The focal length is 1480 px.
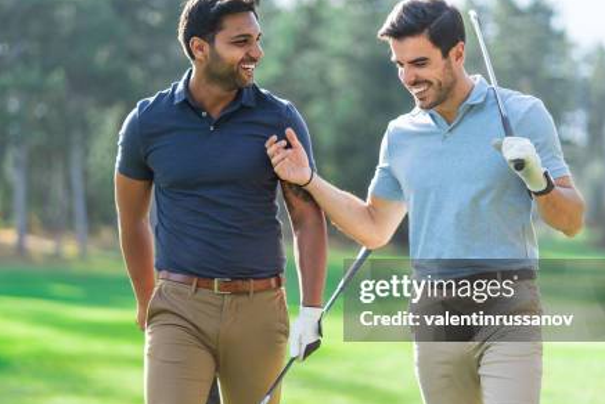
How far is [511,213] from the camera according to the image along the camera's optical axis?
4.69 metres

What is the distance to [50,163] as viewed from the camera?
57162 mm

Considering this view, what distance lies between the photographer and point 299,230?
205 inches

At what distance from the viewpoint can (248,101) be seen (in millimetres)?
5092

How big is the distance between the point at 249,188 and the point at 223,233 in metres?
0.18

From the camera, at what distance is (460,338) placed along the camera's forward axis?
4770 mm

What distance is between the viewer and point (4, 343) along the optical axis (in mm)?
18147

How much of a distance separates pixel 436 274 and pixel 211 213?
811mm

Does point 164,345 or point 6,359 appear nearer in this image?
point 164,345

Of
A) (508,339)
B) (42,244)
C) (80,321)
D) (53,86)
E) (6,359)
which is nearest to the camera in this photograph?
(508,339)

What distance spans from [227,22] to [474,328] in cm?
134

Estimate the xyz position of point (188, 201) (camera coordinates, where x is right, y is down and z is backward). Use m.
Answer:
(-0.39, 0.00, -5.05)

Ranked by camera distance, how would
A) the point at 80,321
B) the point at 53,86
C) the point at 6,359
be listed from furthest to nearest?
the point at 53,86 → the point at 80,321 → the point at 6,359

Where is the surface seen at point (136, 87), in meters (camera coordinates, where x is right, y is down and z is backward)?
(-5.70, -3.92, -50.55)

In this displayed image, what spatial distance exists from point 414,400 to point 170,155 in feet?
31.2

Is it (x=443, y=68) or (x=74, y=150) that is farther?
(x=74, y=150)

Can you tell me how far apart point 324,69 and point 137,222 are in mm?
56292

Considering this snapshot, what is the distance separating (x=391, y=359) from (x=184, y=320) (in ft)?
45.3

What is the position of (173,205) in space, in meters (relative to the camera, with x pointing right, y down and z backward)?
(-0.44, 0.01, -5.08)

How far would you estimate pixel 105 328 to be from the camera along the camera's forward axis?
866 inches

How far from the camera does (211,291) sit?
502 cm

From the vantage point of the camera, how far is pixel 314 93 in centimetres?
6123

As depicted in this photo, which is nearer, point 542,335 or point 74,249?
point 542,335
